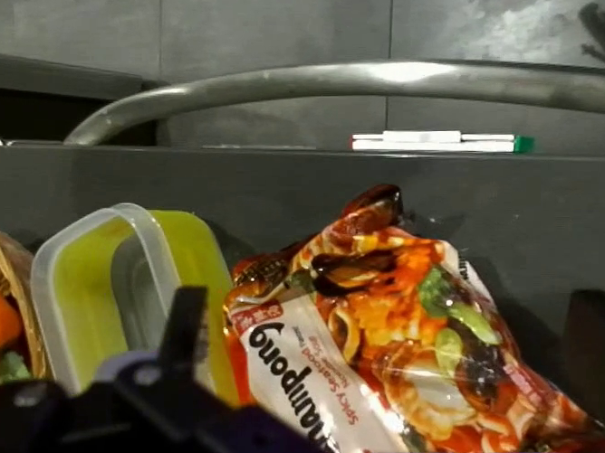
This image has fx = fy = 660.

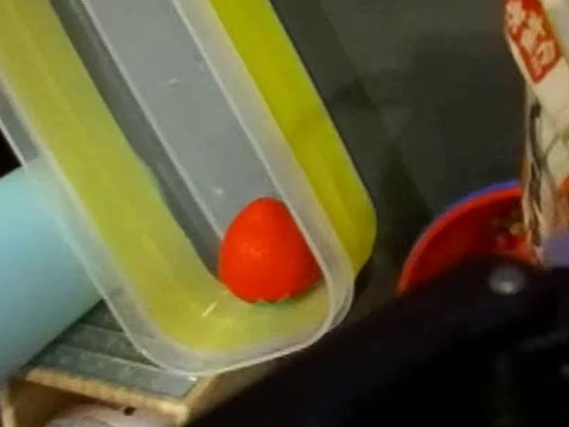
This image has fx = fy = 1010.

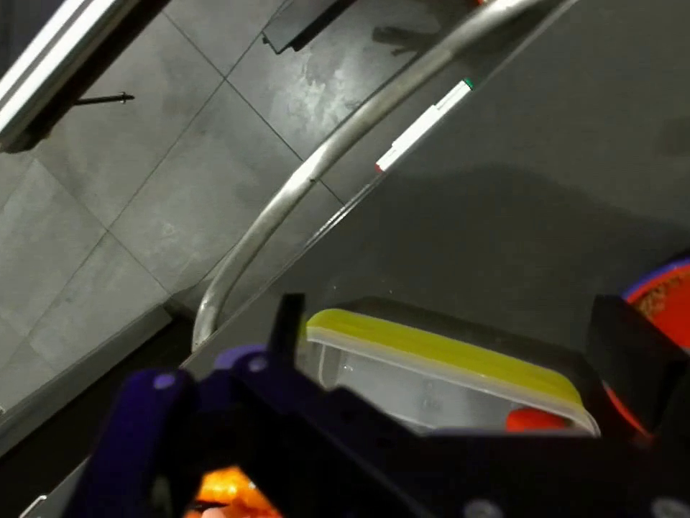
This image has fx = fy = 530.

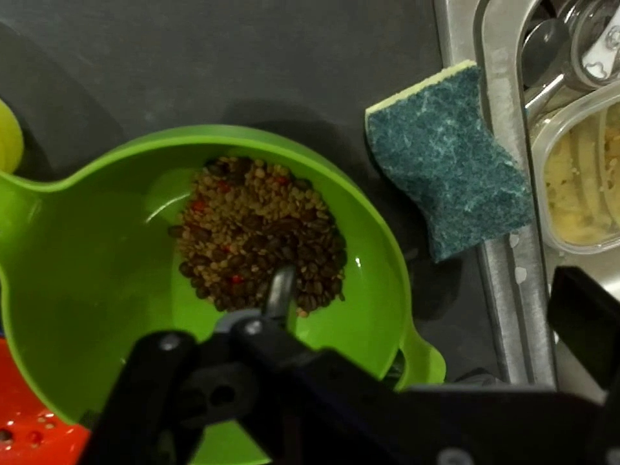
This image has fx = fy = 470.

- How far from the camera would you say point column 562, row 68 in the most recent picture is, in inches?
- 15.5 inches or so.
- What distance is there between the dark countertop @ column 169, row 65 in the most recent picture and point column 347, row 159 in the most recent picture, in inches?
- It's about 4.4 inches.
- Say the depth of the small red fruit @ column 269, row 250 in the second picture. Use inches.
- Approximately 17.8 inches.
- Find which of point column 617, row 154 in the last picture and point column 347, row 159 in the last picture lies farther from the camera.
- Point column 617, row 154 in the last picture is further.
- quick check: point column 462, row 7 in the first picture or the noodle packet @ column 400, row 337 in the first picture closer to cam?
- Going with the noodle packet @ column 400, row 337 in the first picture.
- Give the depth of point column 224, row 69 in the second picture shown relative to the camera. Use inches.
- That's 15.7 inches.
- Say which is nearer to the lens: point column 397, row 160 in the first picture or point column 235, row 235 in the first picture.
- point column 397, row 160 in the first picture
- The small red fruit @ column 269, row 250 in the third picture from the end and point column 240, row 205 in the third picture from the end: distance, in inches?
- roughly 1.8 inches
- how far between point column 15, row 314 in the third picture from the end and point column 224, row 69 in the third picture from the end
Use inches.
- Roughly 5.2 inches.
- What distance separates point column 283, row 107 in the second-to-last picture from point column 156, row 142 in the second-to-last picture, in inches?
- My estimate is 15.2 inches.
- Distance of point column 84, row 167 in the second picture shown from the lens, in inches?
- Roughly 18.5 inches from the viewpoint.
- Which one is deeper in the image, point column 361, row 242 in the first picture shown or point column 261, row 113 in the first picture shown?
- That's point column 261, row 113 in the first picture shown.
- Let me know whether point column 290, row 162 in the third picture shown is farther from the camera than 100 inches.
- No.
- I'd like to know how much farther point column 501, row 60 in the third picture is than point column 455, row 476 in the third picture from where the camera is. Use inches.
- Approximately 11.1 inches.
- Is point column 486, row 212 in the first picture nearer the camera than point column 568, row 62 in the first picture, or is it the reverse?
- It looks like point column 486, row 212 in the first picture is nearer.
